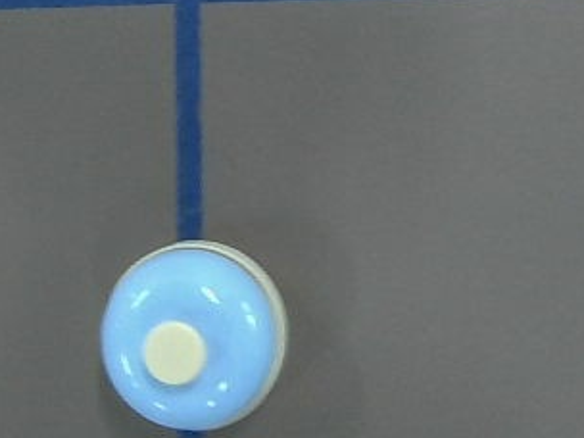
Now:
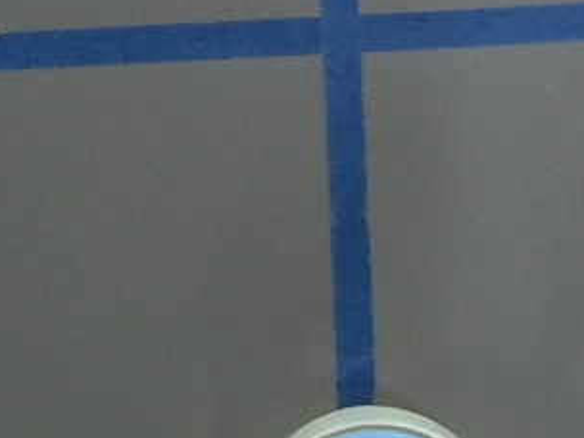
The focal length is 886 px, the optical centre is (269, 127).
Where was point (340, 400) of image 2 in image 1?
[179, 236]
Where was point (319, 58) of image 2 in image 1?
[172, 6]
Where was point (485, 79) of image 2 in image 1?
[284, 23]
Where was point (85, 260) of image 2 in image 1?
[14, 140]
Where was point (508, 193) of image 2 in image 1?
[295, 100]
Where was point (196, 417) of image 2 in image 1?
[83, 245]
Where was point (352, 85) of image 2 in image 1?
[194, 25]
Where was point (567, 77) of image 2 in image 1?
[340, 22]
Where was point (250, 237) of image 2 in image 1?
[122, 127]
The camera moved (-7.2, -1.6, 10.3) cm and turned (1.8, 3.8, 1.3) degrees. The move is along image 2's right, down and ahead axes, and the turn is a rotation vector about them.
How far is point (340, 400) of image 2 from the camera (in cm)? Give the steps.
Same point in image 1: (179, 236)
Lens distortion: small
With the camera's turn undone = (179, 236) rotated by (-1.8, -3.8, -1.3) degrees = (121, 268)
Disparity in x = 121 − 340 = -219 px
Pixels from centre = 121 − 269 = -148 px
Depth = (focal length × move right − pixels from centre × move ahead) / disparity = (886 × (-7.2) − (-148) × 10.3) / (-219) = (-6379.2 − (-1524.4)) / (-219) = -4854.8 / (-219) = 22.2 cm
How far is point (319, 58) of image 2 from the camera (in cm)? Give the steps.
Same point in image 1: (172, 6)
Lens distortion: small
With the camera's turn undone = (172, 6) rotated by (-1.8, -3.8, -1.3) degrees = (110, 36)
Disparity in x = 110 − 319 = -209 px
Pixels from centre = 110 − 269 = -159 px
Depth = (focal length × move right − pixels from centre × move ahead) / disparity = (886 × (-7.2) − (-159) × 10.3) / (-209) = (-6379.2 − (-1637.7)) / (-209) = -4741.5 / (-209) = 22.7 cm
